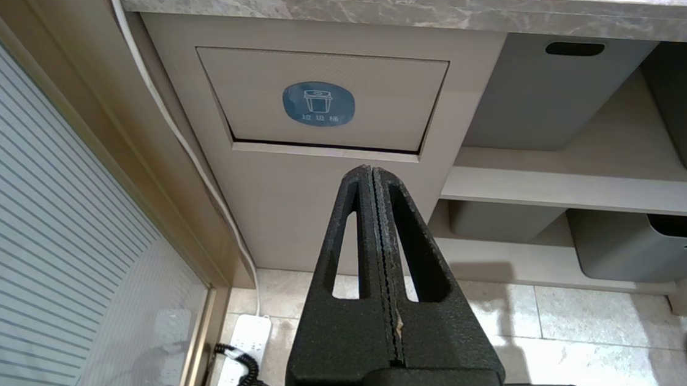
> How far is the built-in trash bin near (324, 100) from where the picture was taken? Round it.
55 centimetres
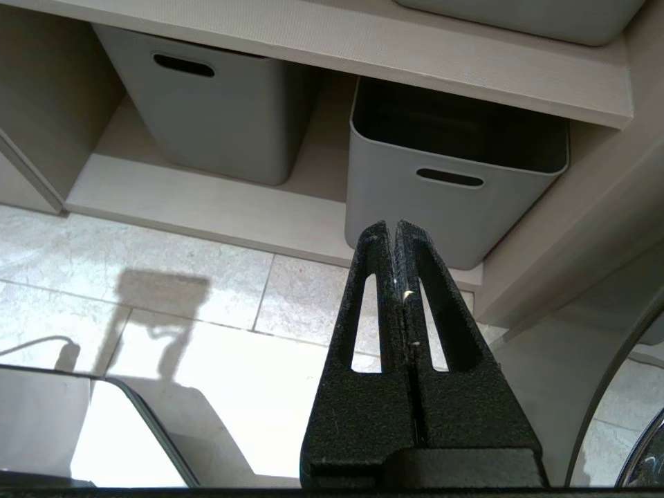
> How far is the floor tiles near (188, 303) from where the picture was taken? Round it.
75 centimetres
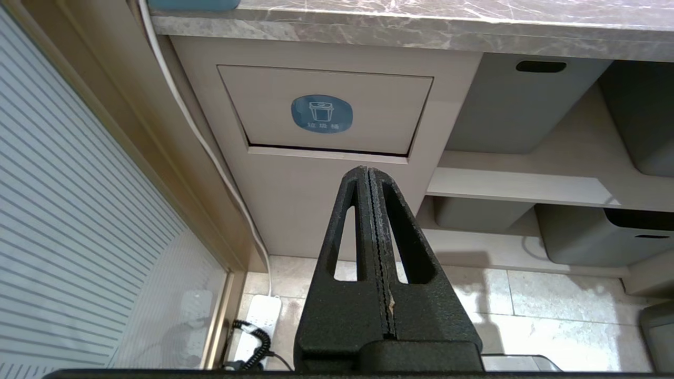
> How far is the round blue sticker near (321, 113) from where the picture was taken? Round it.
56 centimetres
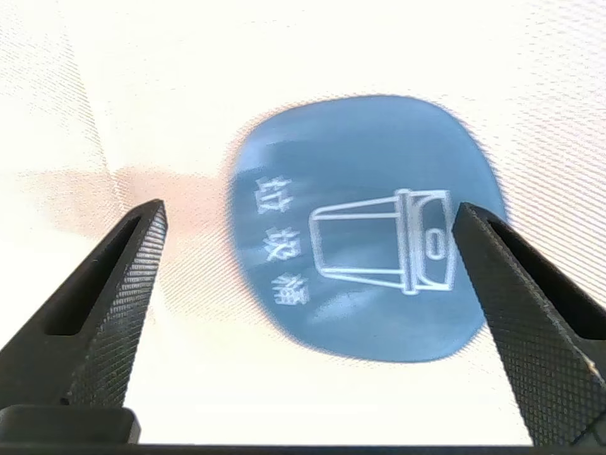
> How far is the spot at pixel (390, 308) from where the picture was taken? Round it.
17 centimetres
